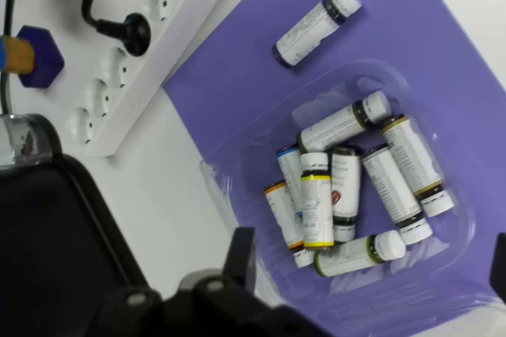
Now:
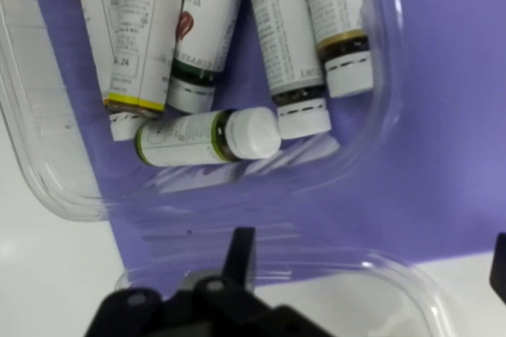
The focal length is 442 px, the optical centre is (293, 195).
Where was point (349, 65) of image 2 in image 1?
[436, 200]
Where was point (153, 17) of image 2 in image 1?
[322, 199]
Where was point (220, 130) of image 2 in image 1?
[372, 248]
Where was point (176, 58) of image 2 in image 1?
[334, 215]
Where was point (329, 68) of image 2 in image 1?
[424, 203]
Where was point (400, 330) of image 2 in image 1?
out of view
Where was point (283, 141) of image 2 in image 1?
[407, 246]
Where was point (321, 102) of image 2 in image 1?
[424, 220]
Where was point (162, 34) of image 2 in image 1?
[327, 205]
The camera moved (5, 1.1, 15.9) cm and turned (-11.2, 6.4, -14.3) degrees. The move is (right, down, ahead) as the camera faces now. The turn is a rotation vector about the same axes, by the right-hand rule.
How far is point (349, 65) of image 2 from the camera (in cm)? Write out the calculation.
Same point in image 1: (436, 200)
Lens distortion: small
Without the rotation = (436, 200) rotated by (11.2, -6.4, 14.3) degrees = (390, 143)
Parallax in y = 143 − 65 = 78 px
Pixels from centre = 143 − 195 = -52 px
Depth = (focal length × move down − pixels from centre × move ahead) ÷ parallax = (442 × 1.1 − (-52) × 15.9) ÷ 78 = (486.2 − (-826.8)) ÷ 78 = 1313 ÷ 78 = 16.8 cm
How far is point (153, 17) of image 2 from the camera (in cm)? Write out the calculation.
Same point in image 1: (322, 199)
Lens distortion: small
Without the rotation = (322, 199) rotated by (11.2, -6.4, 14.3) degrees = (282, 114)
Parallax in x = 282 − 153 = 129 px
Pixels from centre = 282 − 293 = -11 px
Depth = (focal length × move right − pixels from centre × move ahead) ÷ parallax = (442 × 5 − (-11) × 15.9) ÷ 129 = (2210 − (-174.9)) ÷ 129 = 2384.9 ÷ 129 = 18.5 cm
